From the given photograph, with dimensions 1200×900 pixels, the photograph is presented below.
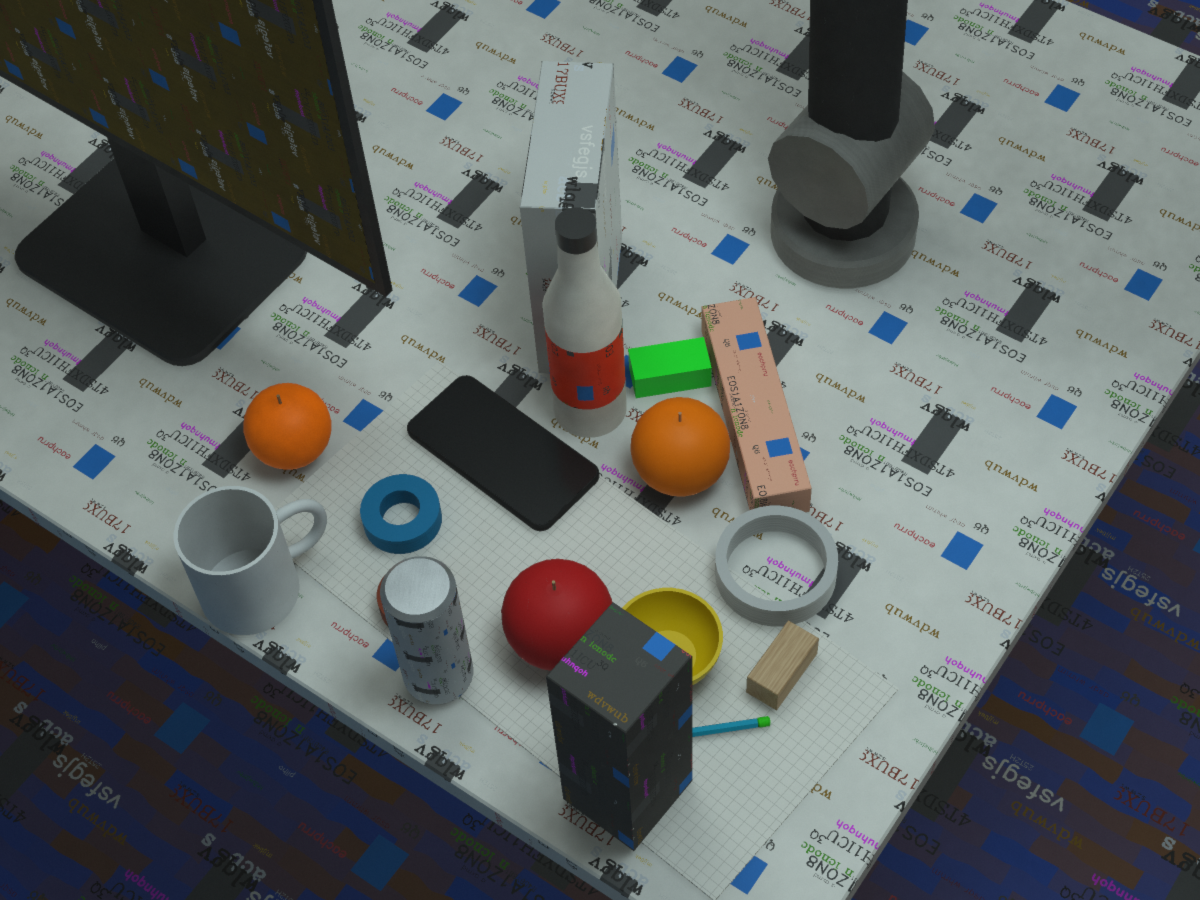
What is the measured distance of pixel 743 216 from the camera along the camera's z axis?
5.504ft

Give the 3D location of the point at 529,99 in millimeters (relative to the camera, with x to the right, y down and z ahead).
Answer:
(-65, -324, 1767)

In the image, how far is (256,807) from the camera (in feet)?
7.506

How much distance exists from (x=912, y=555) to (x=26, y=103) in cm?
93.1

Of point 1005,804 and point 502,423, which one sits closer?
point 502,423

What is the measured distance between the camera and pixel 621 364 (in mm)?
1503

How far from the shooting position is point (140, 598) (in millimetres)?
2456

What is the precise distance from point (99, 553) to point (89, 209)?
0.354 m

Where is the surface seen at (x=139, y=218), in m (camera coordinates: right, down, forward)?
(-0.401, -0.202, 1.667)

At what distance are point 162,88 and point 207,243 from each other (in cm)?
25.6

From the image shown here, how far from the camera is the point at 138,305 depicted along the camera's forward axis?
1637 millimetres

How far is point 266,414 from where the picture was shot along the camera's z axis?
1501mm

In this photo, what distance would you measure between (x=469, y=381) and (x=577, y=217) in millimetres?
243

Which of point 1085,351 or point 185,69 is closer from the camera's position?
point 185,69

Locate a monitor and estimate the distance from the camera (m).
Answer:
(210, 128), 1.433 m

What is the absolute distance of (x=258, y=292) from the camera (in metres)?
1.640

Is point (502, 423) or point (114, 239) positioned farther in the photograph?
point (114, 239)

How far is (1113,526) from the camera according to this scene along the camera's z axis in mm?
2455
